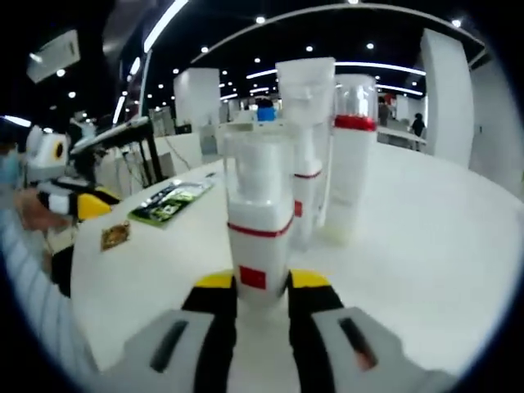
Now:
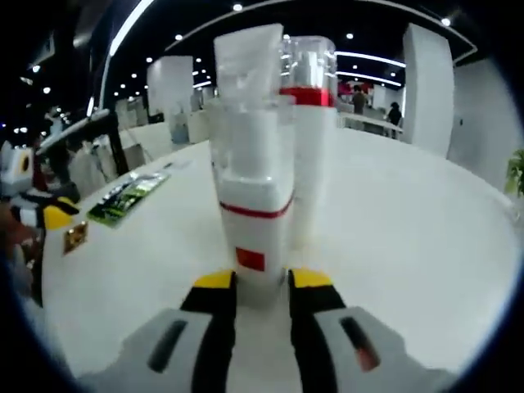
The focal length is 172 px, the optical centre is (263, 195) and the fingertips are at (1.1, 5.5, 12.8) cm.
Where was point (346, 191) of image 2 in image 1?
[379, 201]
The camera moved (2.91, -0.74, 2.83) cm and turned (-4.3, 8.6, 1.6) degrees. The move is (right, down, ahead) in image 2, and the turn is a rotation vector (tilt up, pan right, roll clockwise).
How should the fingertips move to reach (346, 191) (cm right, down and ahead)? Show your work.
In image 1: (379, 201)
Lens distortion: too large to triangulate
Estimated depth ≈ 23.8 cm
Right of the camera ≈ 12.6 cm
Down from the camera ≈ -0.6 cm
Offset = (right, down, depth) - fingertips = (12.6, -0.6, 23.8) - (1.1, 5.5, 12.8) = (11.5, -6.1, 11.0) cm
Would the fingertips close on that exact spot? no
